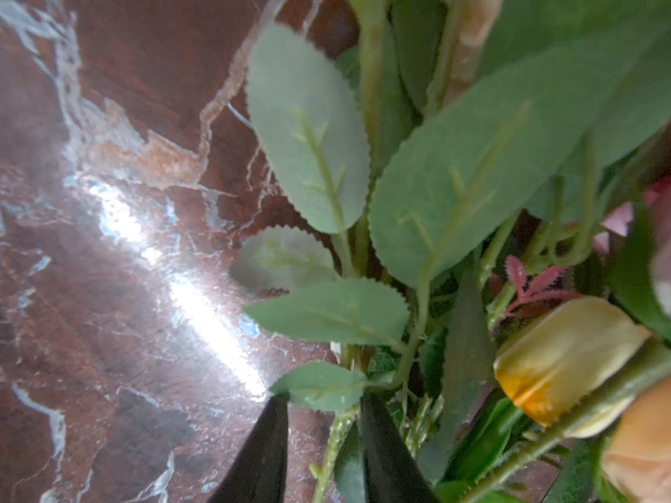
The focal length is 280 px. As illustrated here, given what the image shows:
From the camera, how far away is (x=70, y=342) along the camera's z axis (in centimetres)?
9.4

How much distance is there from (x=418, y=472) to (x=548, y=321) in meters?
0.061

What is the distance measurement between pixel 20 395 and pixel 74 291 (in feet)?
0.155

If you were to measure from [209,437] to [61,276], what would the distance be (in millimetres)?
86

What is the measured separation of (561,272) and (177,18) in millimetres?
129

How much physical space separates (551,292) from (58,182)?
15.3 cm

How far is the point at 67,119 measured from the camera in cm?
7.2

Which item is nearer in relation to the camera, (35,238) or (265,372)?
(35,238)

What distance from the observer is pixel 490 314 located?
10.5 centimetres

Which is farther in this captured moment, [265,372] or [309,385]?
[265,372]

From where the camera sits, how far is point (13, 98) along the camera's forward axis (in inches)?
2.69

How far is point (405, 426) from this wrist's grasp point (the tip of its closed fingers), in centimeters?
3.8

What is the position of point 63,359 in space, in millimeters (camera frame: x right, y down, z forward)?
(-97, 36, 96)

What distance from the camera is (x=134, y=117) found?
0.076 metres

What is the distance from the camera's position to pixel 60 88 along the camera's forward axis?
2.75 inches

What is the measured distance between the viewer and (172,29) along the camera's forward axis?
0.071 m

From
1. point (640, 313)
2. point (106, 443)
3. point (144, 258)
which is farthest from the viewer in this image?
point (106, 443)

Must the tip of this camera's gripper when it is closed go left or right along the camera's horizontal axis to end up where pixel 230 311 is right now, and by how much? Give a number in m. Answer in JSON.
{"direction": "left", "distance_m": 0.036}

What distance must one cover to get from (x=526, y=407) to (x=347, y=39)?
0.120 meters

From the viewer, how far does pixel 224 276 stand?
98 mm

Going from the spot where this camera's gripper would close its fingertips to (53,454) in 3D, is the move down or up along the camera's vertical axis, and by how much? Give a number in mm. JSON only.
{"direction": "down", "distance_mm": 27}

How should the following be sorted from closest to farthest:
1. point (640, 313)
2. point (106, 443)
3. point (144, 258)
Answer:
point (640, 313) → point (144, 258) → point (106, 443)

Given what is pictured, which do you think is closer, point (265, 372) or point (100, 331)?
point (100, 331)

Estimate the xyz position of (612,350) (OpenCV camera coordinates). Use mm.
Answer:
(74, 25, 78)

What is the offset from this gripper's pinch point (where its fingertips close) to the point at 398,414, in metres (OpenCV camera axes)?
(0.028, 0.008, 0.013)

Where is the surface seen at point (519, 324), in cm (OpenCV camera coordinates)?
(6.5, 2.4, 10.2)

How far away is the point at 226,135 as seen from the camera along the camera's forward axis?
0.083 m
